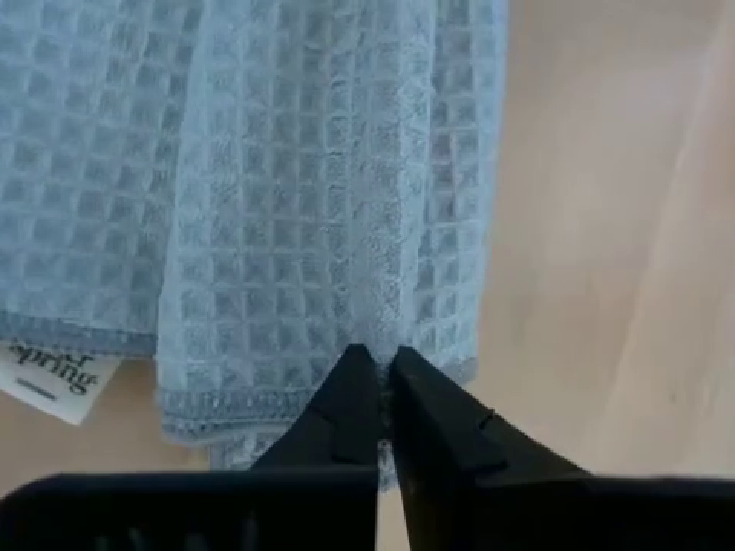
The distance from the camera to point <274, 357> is 0.110 meters.
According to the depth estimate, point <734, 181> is 0.199 meters from the camera.
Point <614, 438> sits 0.188 meters from the camera.
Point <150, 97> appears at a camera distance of 0.106 meters.
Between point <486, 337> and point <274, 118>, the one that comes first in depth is point <274, 118>.
